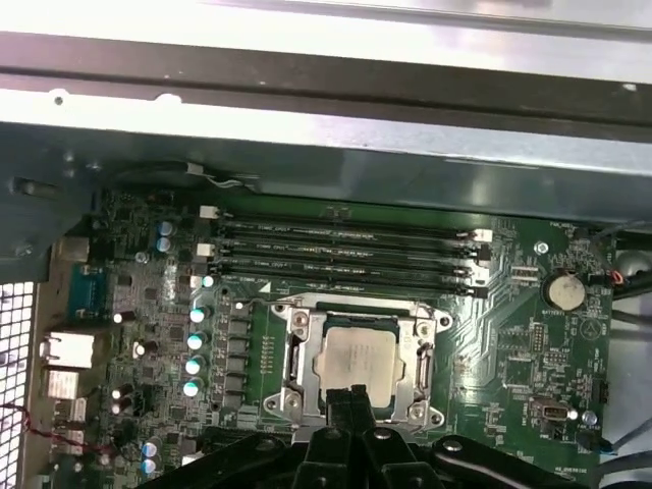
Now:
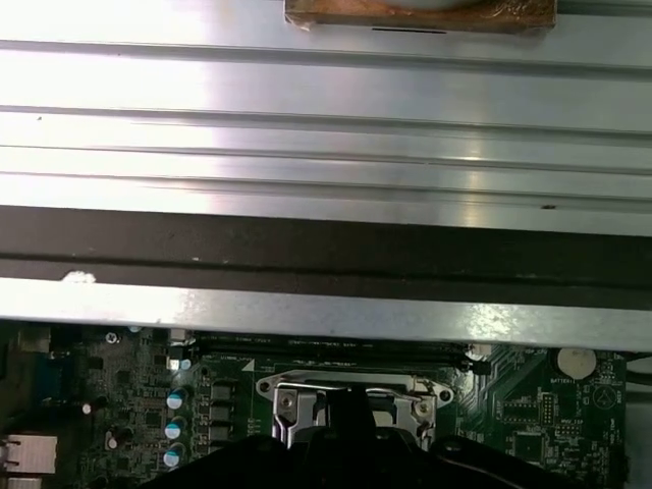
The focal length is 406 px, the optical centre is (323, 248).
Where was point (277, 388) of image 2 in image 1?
[291, 308]
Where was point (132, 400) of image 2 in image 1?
[158, 316]
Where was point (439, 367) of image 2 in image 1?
[440, 294]
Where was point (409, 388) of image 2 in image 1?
[411, 313]
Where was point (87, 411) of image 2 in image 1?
[117, 320]
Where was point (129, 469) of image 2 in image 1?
[154, 377]
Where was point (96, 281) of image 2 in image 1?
[181, 102]
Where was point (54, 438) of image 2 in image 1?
[91, 337]
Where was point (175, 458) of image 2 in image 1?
[196, 367]
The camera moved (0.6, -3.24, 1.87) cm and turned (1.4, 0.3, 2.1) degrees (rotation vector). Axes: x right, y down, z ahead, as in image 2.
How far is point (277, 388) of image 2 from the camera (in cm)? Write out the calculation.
Same point in image 1: (291, 308)
Lens distortion: small
Without the rotation = (291, 308) rotated by (-1.4, -0.3, -2.1) degrees = (291, 319)
Parallax in y = 319 - 388 = -69 px
Pixels from centre = 319 - 248 = 71 px
Depth = (focal length * move down - pixels from centre * move ahead) / parallax = (406 * (-3.24) - 71 * 1.87) / (-69) = (-1315.44 - 132.77) / (-69) = -1448.21 / (-69) = 21.0 cm
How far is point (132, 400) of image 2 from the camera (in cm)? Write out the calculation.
Same point in image 1: (158, 316)
Lens distortion: small
Without the rotation = (158, 316) rotated by (-1.4, -0.3, -2.1) degrees = (158, 332)
Parallax in y = 332 - 400 = -68 px
Pixels from centre = 332 - 248 = 84 px
Depth = (focal length * move down - pixels from centre * move ahead) / parallax = (406 * (-3.24) - 84 * 1.87) / (-68) = (-1315.44 - 157.08) / (-68) = -1472.52 / (-68) = 21.7 cm
